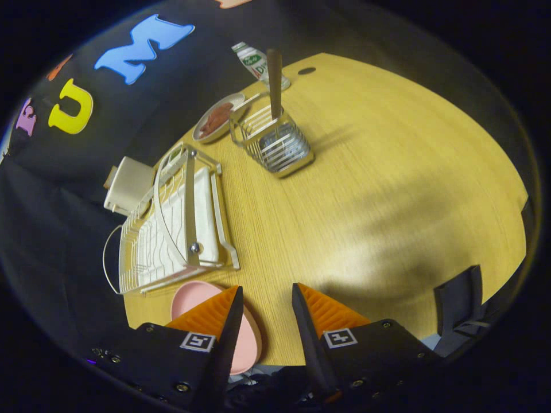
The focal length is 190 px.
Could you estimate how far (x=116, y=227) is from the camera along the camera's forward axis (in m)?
0.84

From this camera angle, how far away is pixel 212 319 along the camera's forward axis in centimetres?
8.4

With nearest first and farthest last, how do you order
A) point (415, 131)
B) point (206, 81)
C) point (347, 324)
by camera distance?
1. point (347, 324)
2. point (415, 131)
3. point (206, 81)

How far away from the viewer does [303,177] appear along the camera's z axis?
0.26 m

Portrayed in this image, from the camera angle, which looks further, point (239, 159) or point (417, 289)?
point (239, 159)

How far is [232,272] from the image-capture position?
253 mm

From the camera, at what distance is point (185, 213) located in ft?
0.76

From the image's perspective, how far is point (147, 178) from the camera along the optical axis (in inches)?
22.84

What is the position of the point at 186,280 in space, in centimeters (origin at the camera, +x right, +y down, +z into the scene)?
(-16.8, 15.9, 30.0)

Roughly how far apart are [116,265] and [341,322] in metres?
1.24

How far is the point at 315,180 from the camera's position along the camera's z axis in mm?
245

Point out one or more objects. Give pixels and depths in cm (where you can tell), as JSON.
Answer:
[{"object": "cream-coloured box", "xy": [128, 184], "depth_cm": 49.2}, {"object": "metal wire basket", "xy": [275, 142]}, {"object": "pink plate", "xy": [196, 298], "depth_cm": 25.9}, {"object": "white wire dish rack", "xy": [175, 223]}, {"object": "wooden table", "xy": [381, 189], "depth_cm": 19.0}]

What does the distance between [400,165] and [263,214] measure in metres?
0.20

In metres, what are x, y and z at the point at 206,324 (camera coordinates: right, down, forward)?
(-0.036, 0.073, 0.077)

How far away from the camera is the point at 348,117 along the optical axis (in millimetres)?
253

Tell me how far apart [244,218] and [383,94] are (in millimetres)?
347

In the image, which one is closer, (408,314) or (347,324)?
(347,324)
